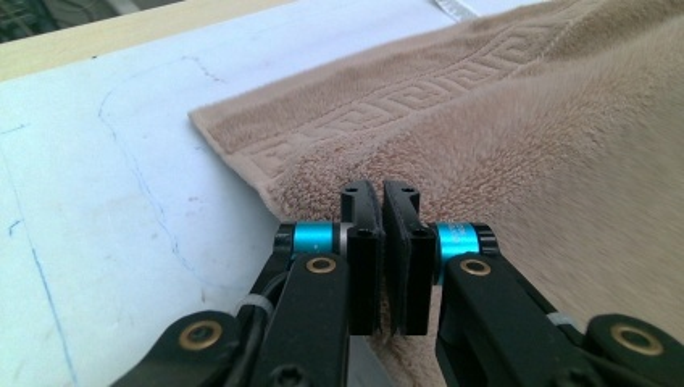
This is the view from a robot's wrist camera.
depth margin the spot at <25, 21> over the spot at <241, 55>: 88.0 cm
the spot at <523, 339> distance to camera: 5.4 cm
the spot at <412, 250> camera depth: 8.2 cm
the spot at <125, 329> observed depth: 14.6 cm
